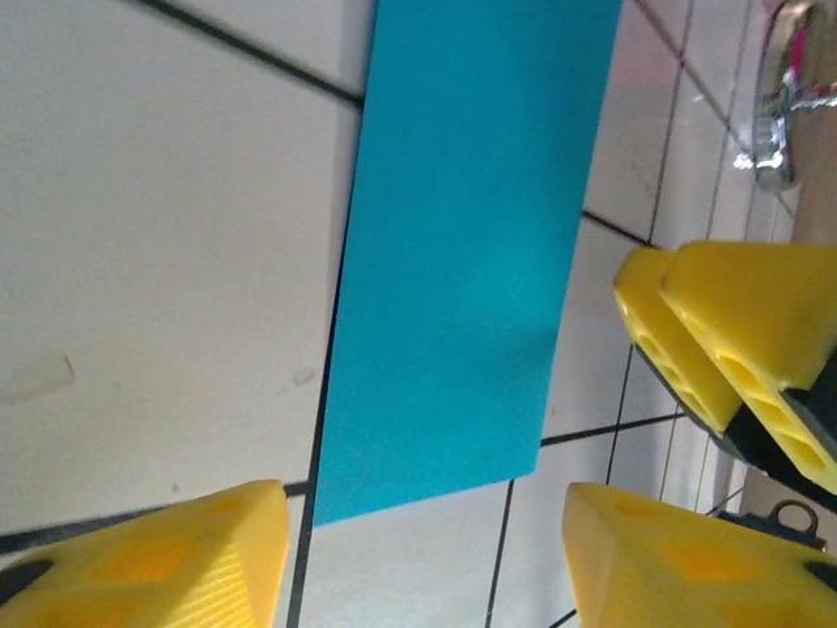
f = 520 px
[INFO] move to the blue sheet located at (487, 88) in tool frame: 20 mm to the right; 65 mm up; 110 mm forward
